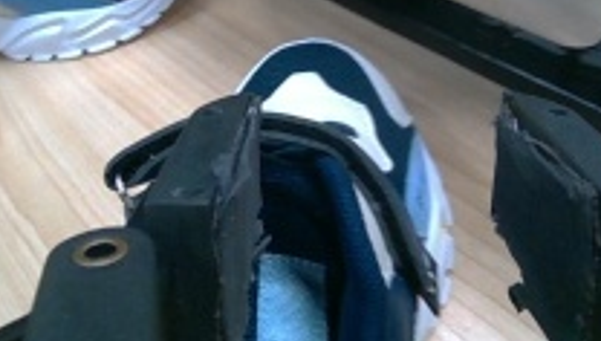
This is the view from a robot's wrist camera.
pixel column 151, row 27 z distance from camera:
36 cm.
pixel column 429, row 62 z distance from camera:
30 cm.
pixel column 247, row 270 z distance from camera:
9 cm.
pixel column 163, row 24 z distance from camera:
36 cm.
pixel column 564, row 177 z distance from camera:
8 cm.
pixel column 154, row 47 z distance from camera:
35 cm.
